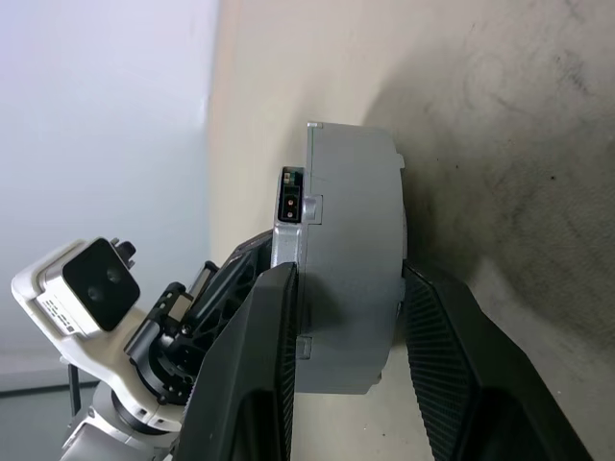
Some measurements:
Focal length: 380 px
How far into the scene is pixel (521, 318), counting from the camera? Answer: Approximately 3.5 inches
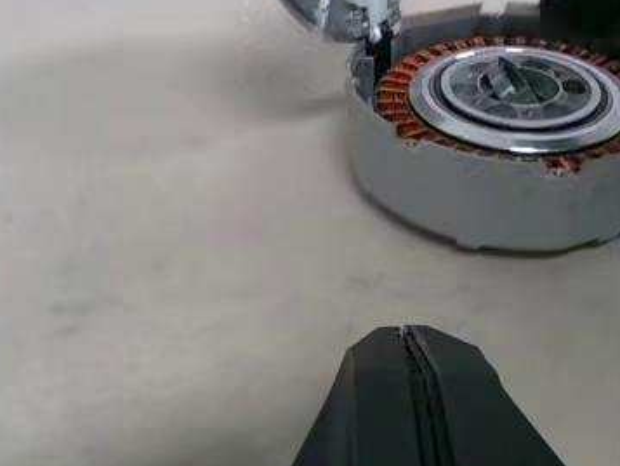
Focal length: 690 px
How far into the scene is pixel (264, 414), counting from the camera? Answer: Approximately 5.2 inches
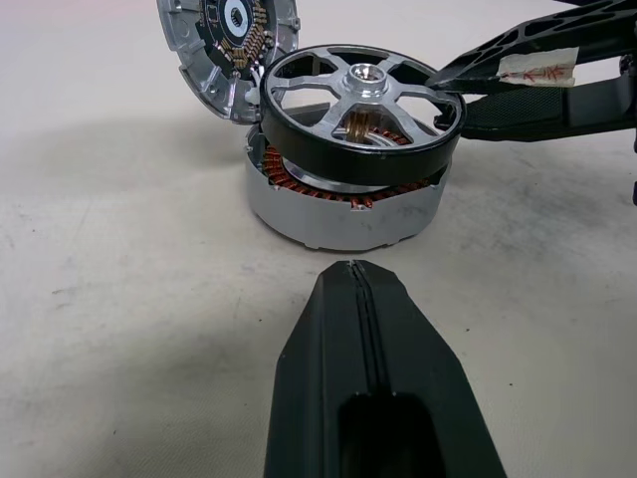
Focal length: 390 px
How far into the scene is pixel (129, 234), counting from the camera? Answer: Approximately 6.5 inches
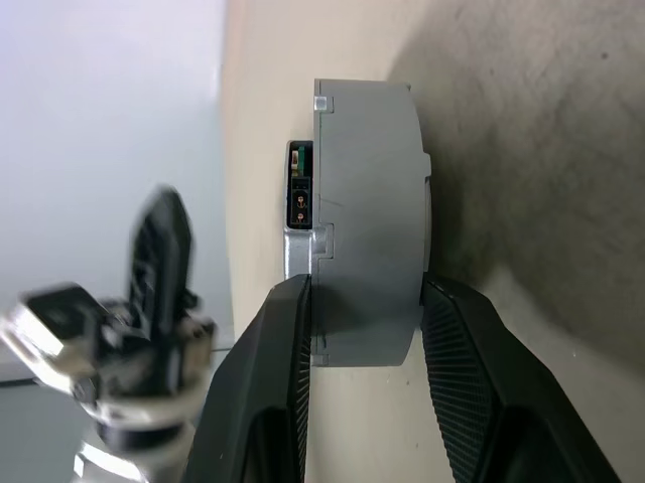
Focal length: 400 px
How far into the scene is pixel (468, 300), counting from the camera? Answer: Approximately 3.0 inches
